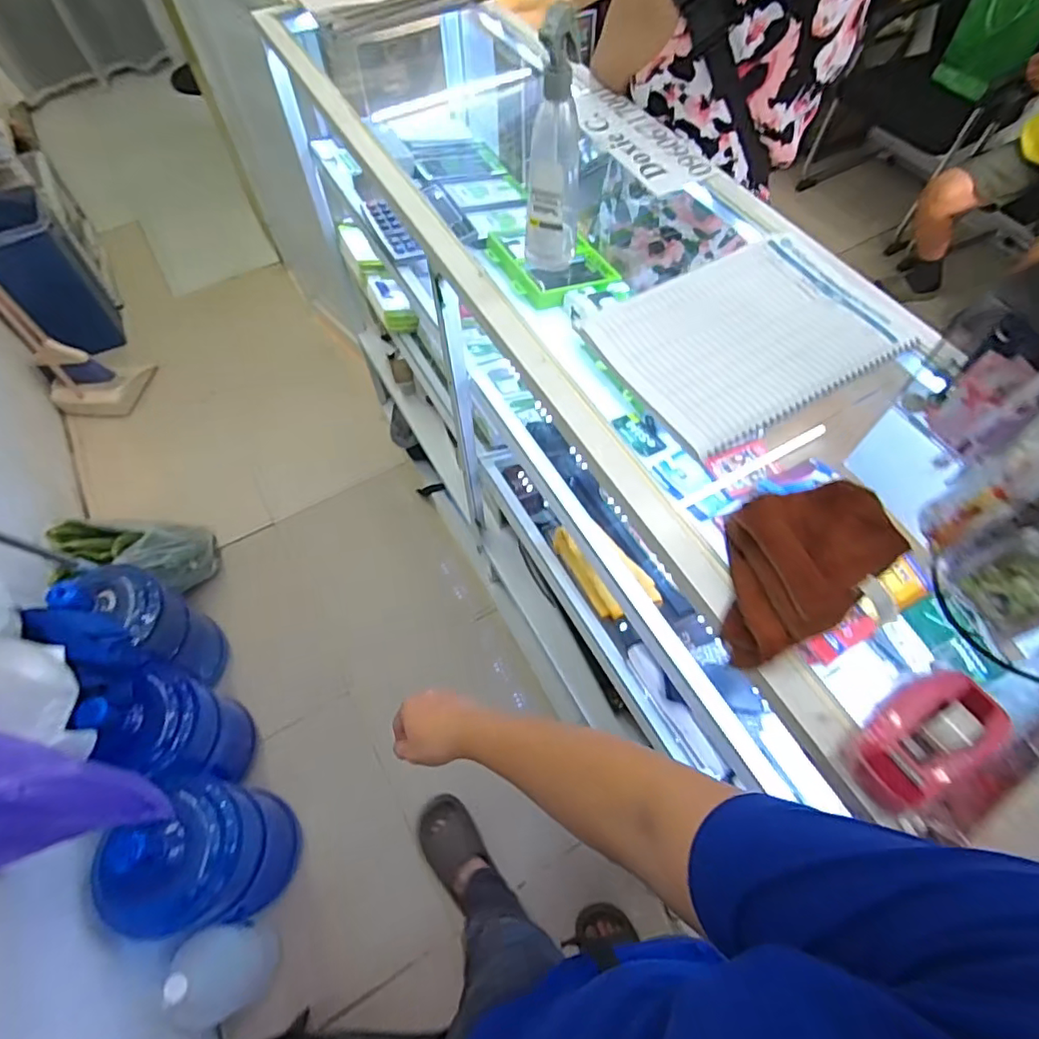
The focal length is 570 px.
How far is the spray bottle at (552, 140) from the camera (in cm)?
57.7
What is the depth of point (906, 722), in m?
0.363
